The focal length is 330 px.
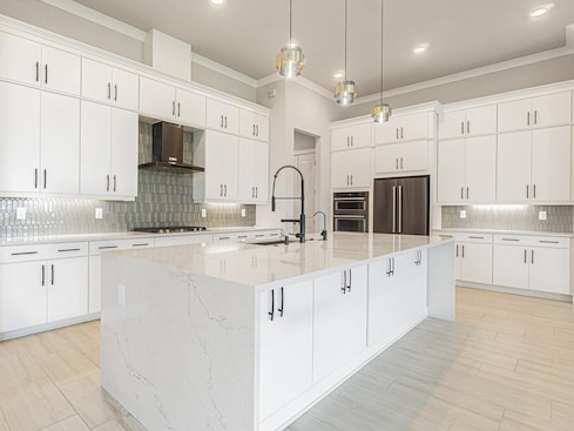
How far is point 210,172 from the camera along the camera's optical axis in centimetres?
467

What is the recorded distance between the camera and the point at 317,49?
4.75m

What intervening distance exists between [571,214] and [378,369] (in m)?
4.22

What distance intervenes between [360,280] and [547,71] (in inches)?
190

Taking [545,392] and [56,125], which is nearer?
[545,392]

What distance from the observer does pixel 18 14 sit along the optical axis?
3.06 m

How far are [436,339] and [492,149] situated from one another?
3388mm

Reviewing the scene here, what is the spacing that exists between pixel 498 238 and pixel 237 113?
13.9 feet

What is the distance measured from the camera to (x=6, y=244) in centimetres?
265

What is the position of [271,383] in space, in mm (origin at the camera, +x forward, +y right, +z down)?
(1714, -85, 857)

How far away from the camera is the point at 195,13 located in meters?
3.73

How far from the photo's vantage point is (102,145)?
348 cm

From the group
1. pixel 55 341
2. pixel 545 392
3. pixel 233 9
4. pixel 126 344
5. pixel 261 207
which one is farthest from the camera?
pixel 261 207

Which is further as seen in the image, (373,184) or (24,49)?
(373,184)

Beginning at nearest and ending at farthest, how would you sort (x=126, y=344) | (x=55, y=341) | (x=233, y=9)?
(x=126, y=344) < (x=55, y=341) < (x=233, y=9)

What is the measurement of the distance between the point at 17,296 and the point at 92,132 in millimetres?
1763

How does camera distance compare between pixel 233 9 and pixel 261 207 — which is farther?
pixel 261 207

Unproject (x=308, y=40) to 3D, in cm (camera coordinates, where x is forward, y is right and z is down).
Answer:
(447, 27, -237)

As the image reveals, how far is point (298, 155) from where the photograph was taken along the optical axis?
7.34 metres

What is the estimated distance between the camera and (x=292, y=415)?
6.10 ft

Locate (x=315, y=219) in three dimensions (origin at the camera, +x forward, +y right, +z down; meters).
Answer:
(6.76, 0.54, 0.06)

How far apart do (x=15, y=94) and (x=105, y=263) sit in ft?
6.86

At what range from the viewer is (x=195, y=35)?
4220 millimetres
